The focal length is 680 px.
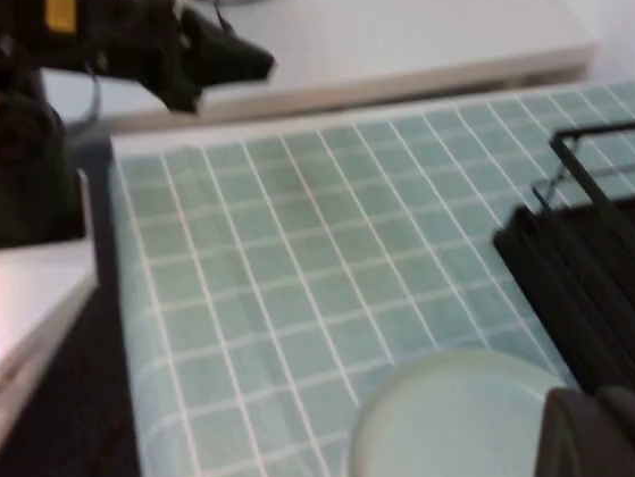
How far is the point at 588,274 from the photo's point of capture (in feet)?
1.785

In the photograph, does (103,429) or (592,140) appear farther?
(592,140)

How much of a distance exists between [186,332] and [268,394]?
0.262 feet

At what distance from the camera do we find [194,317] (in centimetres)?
52.1

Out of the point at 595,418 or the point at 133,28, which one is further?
the point at 133,28

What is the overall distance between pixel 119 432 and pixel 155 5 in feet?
0.994

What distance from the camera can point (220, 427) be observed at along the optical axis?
463 millimetres

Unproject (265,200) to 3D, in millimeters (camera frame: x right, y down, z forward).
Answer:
(-47, -34, 612)

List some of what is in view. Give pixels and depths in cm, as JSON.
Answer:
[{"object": "plate", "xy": [446, 432], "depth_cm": 46.3}, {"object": "rack", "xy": [606, 251], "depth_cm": 58.0}]

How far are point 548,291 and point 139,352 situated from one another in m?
0.319

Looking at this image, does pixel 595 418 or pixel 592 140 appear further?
pixel 592 140

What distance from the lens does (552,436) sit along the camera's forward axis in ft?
0.351

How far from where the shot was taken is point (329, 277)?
0.561m

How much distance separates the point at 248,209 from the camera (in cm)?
60.2

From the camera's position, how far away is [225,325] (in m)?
0.519

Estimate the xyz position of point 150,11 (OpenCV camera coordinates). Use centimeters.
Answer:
(-11.6, -15.8, 48.3)

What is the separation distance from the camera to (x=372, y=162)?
660mm

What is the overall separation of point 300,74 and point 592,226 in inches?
12.77
